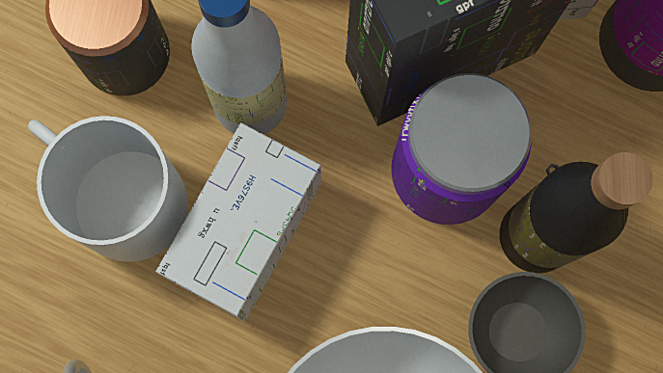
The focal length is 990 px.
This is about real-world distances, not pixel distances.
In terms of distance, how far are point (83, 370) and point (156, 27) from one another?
260 millimetres

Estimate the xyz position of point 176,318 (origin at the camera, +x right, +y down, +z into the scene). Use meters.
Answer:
(-0.122, 0.104, 0.769)

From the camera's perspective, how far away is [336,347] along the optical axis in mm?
712

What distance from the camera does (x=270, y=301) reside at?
0.77m

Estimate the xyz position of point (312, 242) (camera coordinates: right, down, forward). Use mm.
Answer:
(-15, 44, 781)

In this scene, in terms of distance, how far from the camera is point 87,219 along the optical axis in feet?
2.56

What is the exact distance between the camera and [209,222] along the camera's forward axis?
0.71 meters

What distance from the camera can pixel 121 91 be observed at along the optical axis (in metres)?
0.78

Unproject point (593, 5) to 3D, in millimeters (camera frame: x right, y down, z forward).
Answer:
(208, -144, 791)

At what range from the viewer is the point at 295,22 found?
0.82 metres

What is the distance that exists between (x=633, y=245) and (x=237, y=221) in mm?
316

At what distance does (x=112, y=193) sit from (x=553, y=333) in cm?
36.3

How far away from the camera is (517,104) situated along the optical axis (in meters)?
0.67

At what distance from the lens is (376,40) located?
652mm

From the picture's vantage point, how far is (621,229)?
64.0 cm
